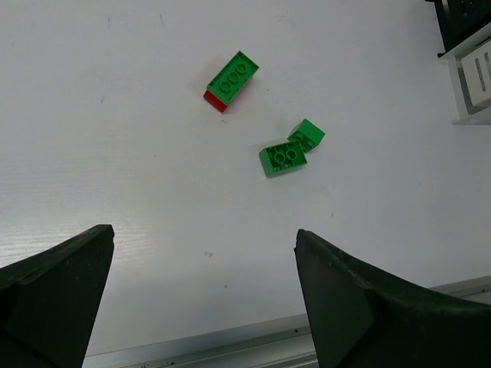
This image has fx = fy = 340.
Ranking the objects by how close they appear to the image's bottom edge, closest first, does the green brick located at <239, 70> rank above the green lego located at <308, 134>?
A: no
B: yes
A
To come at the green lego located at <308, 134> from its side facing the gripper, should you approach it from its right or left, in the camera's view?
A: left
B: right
A
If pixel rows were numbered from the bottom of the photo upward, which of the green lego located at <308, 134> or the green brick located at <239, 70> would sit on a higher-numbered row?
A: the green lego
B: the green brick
B
